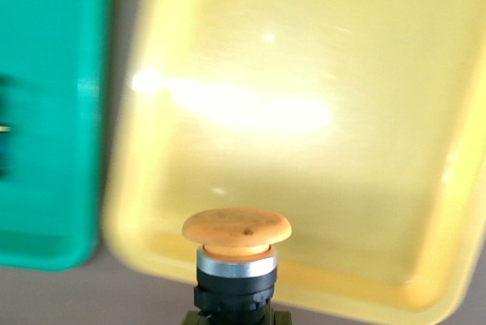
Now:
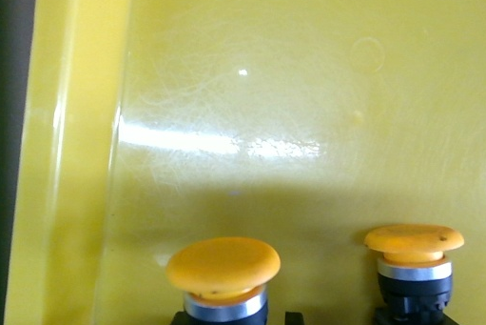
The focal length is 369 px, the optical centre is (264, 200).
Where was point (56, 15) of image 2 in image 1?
[159, 3]
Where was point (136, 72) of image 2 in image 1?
[197, 39]
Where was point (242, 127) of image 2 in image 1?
[257, 78]
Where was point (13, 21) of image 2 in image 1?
[127, 1]
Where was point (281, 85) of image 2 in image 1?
[284, 54]
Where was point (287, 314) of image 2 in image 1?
on the gripper
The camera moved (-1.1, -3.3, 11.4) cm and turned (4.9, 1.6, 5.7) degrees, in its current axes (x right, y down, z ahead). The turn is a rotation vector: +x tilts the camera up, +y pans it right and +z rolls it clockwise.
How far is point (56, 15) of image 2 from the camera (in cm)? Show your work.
In image 1: (159, 3)
Lens distortion: small
Corrected for the turn = (159, 3) rotated by (-4.9, -1.6, -5.7) degrees = (135, 52)
Disparity in x = 135 - 56 = 79 px
Pixels from centre = 135 - 264 = -129 px
Depth = (focal length · move right - pixels from centre · move ahead) / disparity = (369 · (-1.1) - (-129) · 11.4) / 79 = (-405.9 - (-1470.6)) / 79 = 1064.7 / 79 = 13.5 cm
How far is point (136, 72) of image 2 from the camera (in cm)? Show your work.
In image 1: (197, 39)
Lens distortion: small
Corrected for the turn = (197, 39) rotated by (-4.9, -1.6, -5.7) degrees = (175, 82)
Disparity in x = 175 - 136 = 39 px
Pixels from centre = 175 - 264 = -89 px
Depth = (focal length · move right - pixels from centre · move ahead) / disparity = (369 · (-1.1) - (-89) · 11.4) / 39 = (-405.9 - (-1014.6)) / 39 = 608.7 / 39 = 15.6 cm
